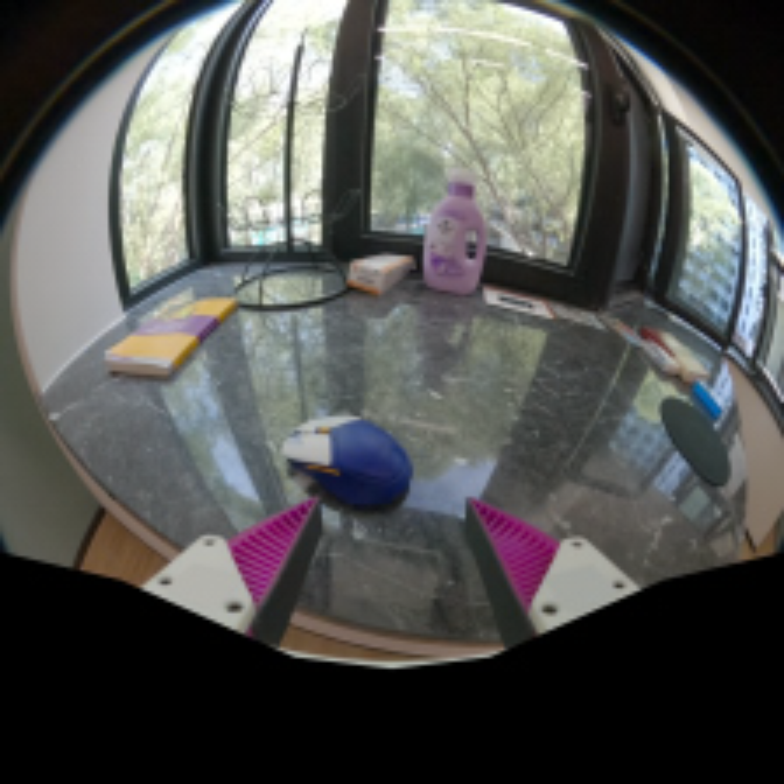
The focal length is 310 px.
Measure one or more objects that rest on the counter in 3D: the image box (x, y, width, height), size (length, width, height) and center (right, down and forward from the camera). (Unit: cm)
- blue plastic object: [290, 420, 123, 88], [7.7, 5.8, 3.9], [-2.6, 6.0, 23.1] cm

